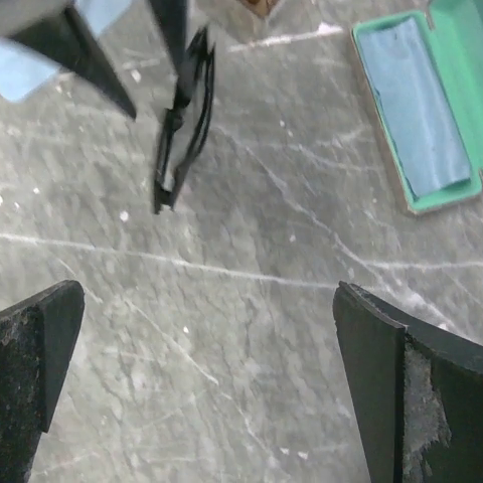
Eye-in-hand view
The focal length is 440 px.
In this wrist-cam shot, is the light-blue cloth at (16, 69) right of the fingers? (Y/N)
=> N
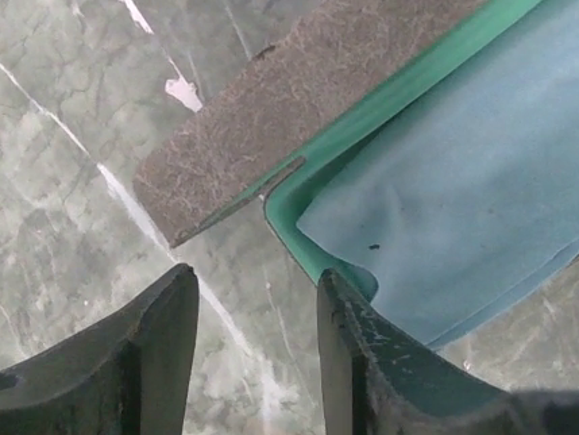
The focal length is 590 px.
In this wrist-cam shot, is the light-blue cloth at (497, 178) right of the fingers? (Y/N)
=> Y
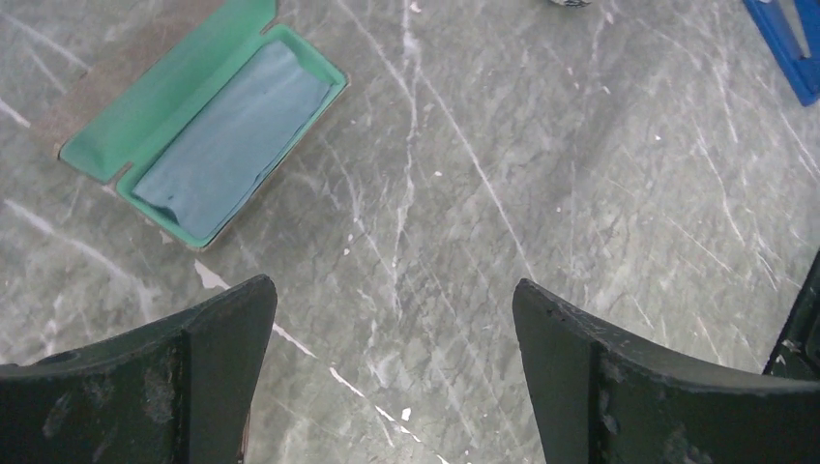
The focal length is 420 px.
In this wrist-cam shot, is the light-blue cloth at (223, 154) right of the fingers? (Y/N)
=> N
